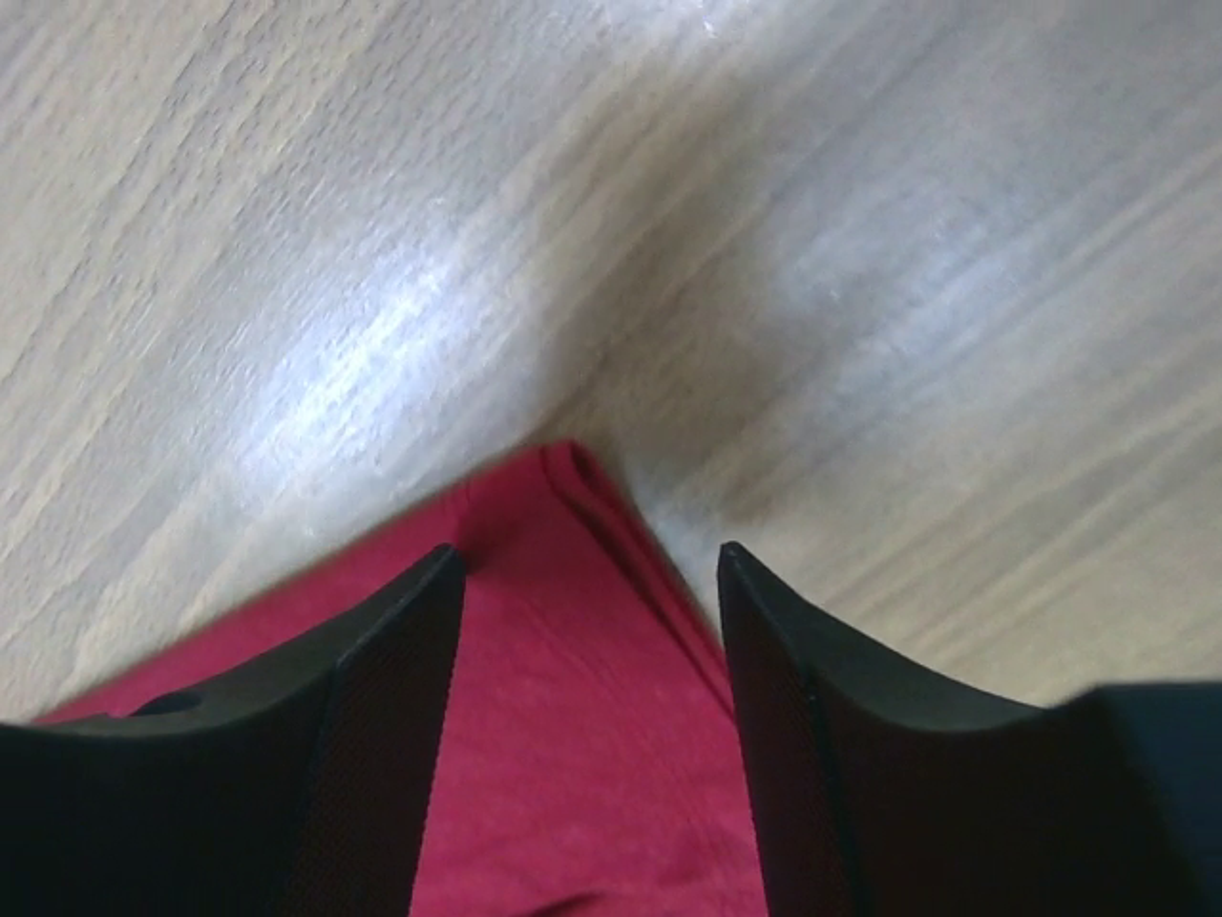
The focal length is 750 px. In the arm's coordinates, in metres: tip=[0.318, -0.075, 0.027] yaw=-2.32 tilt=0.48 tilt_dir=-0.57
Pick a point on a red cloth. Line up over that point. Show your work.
Red cloth: at (592, 791)
Where the gripper would land: (591, 538)
Gap right in the picture ≈ -0.001 m
Gap up in the picture ≈ -0.074 m
Picture right, in the arm's axes = (cos(yaw), sin(yaw)) = (cos(-2.32), sin(-2.32)) = (-0.681, -0.732)
Picture up, in the arm's axes = (-sin(yaw), cos(yaw)) = (0.732, -0.681)
Move = gap right × picture right + gap up × picture up = -0.001 × (-0.681, -0.732) + (-0.074) × (0.732, -0.681) = (-0.053, 0.051) m
Goal = tip + move = (0.318, -0.075) + (-0.053, 0.051) = (0.265, -0.024) m
Distance to move = √((-0.053)² + 0.051²) = 0.074 m
Lined up before the move (within 0.02 m)? 0.074 ≥ 0.02, so no
